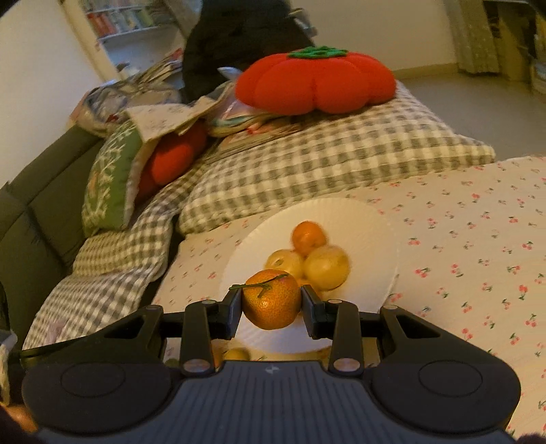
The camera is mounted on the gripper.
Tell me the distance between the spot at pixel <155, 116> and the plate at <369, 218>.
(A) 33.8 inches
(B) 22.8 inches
(B)
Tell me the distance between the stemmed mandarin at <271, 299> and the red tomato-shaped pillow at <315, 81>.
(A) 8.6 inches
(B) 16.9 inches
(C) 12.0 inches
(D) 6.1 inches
(B)
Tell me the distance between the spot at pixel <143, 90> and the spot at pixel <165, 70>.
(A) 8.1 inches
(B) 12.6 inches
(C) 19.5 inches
(B)
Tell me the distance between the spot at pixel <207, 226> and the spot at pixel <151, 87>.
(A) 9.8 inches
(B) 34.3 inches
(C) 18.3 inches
(B)
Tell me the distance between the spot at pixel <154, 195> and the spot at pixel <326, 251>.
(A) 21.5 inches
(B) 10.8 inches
(A)
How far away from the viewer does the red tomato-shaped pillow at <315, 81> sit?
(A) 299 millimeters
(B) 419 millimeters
(B)
